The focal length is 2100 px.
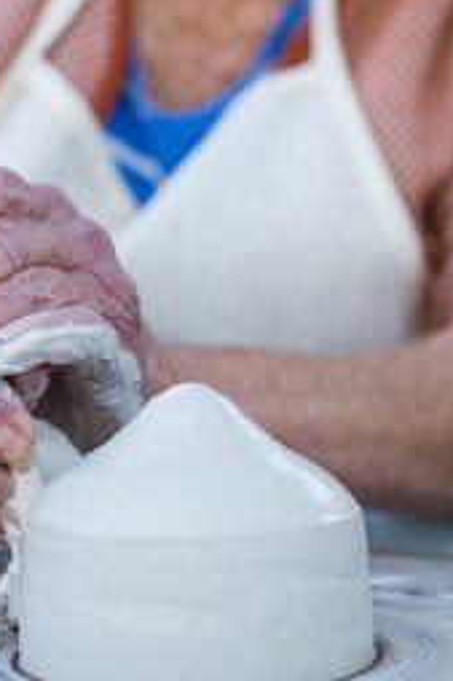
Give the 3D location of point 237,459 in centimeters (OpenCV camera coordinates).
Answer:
(0, 5, 90)

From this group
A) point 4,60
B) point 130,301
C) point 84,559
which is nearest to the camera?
point 84,559

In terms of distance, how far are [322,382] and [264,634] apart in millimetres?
444

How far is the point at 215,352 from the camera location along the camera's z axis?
1290mm

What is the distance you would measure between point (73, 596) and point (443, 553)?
1.63 ft

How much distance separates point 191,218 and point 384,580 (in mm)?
467

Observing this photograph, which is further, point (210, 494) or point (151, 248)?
point (151, 248)

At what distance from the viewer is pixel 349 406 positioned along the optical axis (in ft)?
4.29

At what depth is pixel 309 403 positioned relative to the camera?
130cm

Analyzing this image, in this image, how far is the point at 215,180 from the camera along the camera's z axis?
1.52m

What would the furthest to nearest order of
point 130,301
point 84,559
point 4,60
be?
point 4,60, point 130,301, point 84,559

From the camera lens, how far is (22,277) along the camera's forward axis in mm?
980

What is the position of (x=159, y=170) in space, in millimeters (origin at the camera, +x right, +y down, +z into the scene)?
(-49, -126, 1550)

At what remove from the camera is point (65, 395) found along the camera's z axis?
1050 mm

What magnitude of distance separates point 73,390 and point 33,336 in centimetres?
9

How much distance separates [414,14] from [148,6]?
20cm

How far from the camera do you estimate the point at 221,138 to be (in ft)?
5.02

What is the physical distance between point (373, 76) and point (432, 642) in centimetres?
65

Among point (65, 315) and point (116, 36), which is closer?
point (65, 315)

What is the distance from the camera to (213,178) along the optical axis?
152 centimetres

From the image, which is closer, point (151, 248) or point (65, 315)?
point (65, 315)

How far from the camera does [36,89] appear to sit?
59.5 inches

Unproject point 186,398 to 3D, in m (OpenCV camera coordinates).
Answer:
(-0.02, 0.03, 0.92)
